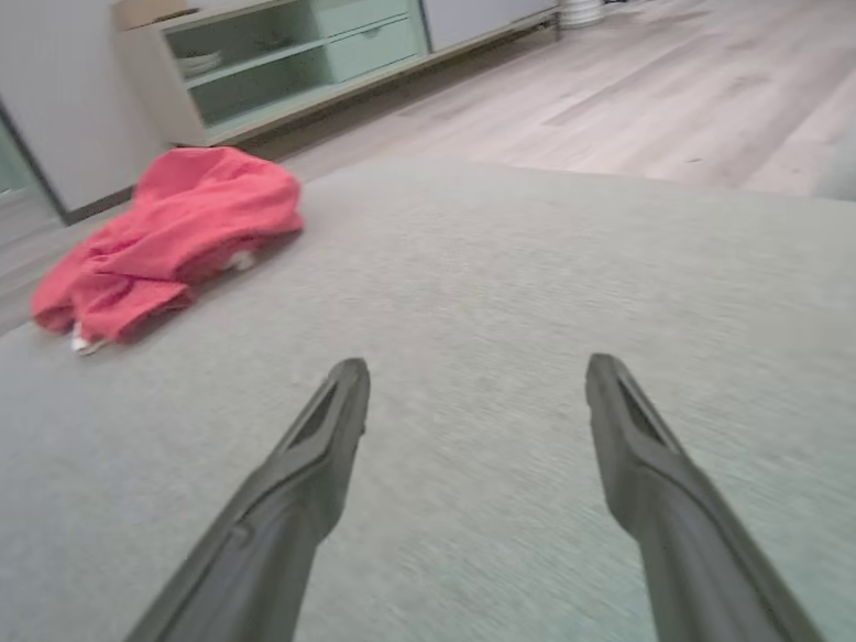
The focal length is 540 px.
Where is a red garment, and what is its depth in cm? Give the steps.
Pixel: (187, 191)
Endpoints: (39, 323), (273, 163)
Size in pixels = √((273 − 39)² + (323 − 163)²) = 283 px
True size ≈ 19.9 cm
Depth = focal length × true size / size in pixels = 540 × 19.9 / 283 = 38.0 cm
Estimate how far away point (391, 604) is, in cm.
15.6
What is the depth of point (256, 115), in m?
1.85
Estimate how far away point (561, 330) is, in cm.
23.6
